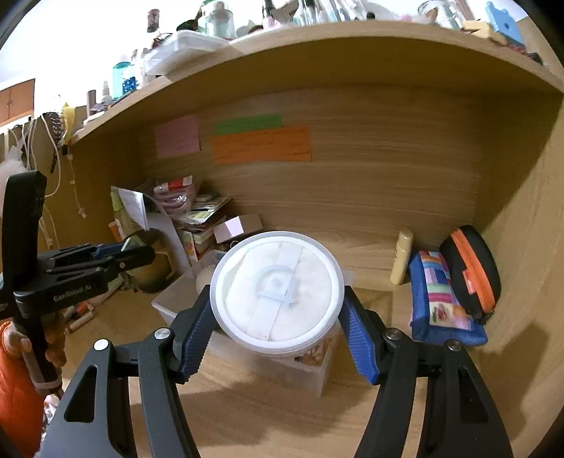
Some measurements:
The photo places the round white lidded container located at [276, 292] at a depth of 9.9 cm.
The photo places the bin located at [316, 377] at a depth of 17.9 cm.
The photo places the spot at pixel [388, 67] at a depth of 16.9 cm.
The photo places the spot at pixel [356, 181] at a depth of 36.3 cm.
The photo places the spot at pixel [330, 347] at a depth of 19.4 cm.
